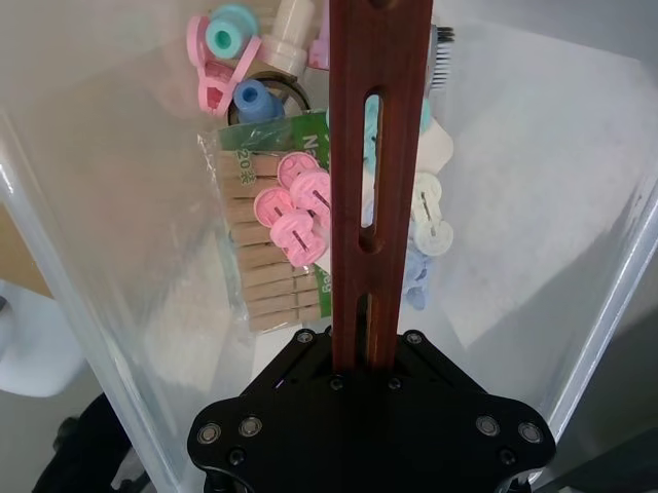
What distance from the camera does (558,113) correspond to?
303 mm

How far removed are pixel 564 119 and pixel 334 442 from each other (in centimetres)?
30.8

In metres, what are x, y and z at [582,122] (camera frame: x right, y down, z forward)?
(0.196, -0.095, 0.307)

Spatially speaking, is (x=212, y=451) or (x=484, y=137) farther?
(x=484, y=137)

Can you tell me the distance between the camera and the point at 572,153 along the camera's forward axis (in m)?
0.323

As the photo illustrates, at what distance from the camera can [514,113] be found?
304 mm

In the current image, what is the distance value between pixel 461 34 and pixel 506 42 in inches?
1.25

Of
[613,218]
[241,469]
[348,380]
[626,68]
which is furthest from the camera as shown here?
[613,218]

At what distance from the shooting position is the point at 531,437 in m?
0.105

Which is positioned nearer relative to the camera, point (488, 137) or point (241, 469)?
point (241, 469)

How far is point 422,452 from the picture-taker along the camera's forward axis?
10.1 cm

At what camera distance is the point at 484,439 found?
10.4cm

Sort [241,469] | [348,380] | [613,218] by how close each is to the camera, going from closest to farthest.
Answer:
[241,469], [348,380], [613,218]

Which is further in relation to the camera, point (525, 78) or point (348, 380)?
point (525, 78)

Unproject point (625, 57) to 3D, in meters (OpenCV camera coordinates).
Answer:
(0.209, -0.133, 0.279)

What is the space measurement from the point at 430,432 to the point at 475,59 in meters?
0.263

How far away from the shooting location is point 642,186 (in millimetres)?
336

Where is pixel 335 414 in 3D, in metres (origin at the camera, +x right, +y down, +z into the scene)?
(0.002, 0.047, 0.112)

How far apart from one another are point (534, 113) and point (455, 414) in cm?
27.1

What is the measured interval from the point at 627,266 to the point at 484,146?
0.144m

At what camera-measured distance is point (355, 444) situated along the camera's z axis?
103 mm

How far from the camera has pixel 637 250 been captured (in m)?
0.311

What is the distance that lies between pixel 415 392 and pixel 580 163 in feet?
0.977
